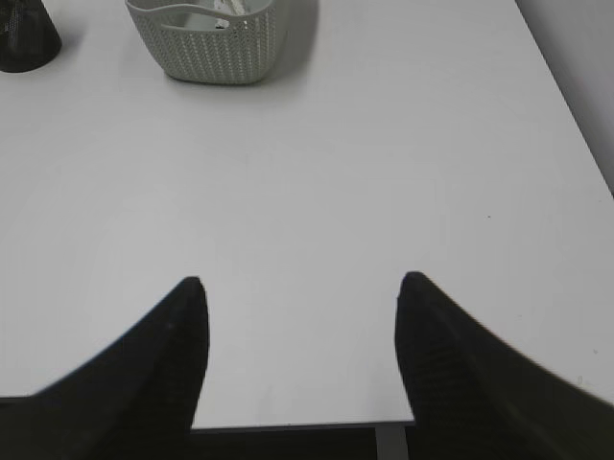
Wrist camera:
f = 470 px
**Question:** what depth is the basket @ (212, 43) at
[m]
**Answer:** About 0.443 m

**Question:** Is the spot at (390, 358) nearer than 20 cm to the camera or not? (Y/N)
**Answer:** N

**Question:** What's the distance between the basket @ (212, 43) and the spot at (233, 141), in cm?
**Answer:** About 9.2 cm

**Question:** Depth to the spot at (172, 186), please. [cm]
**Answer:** About 42.2 cm

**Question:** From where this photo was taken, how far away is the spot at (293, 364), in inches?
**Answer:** About 12.9 in

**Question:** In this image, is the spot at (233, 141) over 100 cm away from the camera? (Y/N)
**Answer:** N

